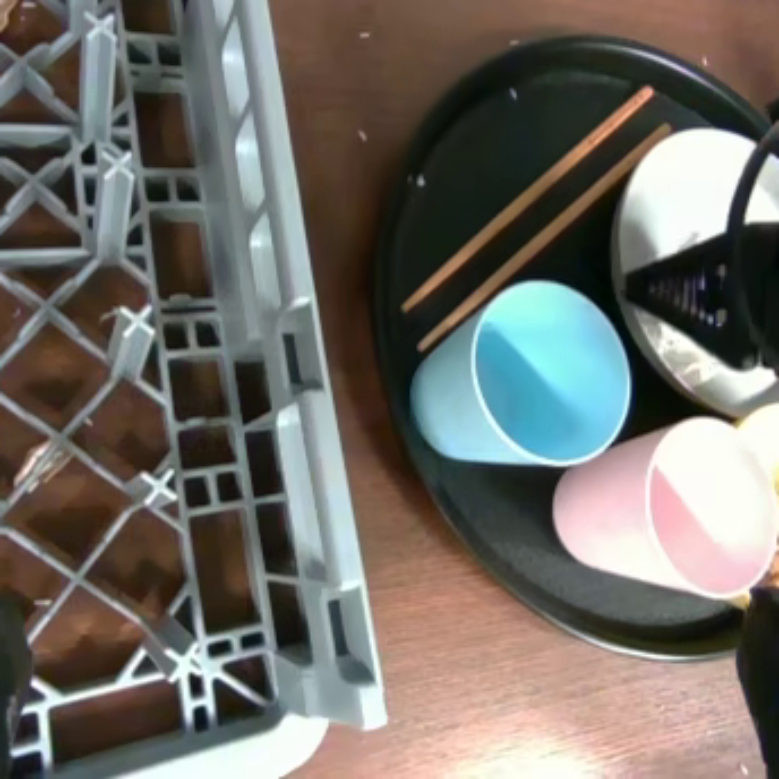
Fill the blank with left or right so the sentence is correct for the camera view: 'The gripper is not to the ___ of the light-blue cup at (519,383).' -> right
Is a leftward sweep from the image centre the one that risks meeting the light-blue cup at (519,383)? -> no
Say the pink cup at (682,519) is blown leftward. Does it drift toward the edge or the middle of the image? -> the middle
Which is safer from a crop that removes the bottom part of the photo, the pink cup at (682,519) or the light-blue cup at (519,383)? -> the light-blue cup
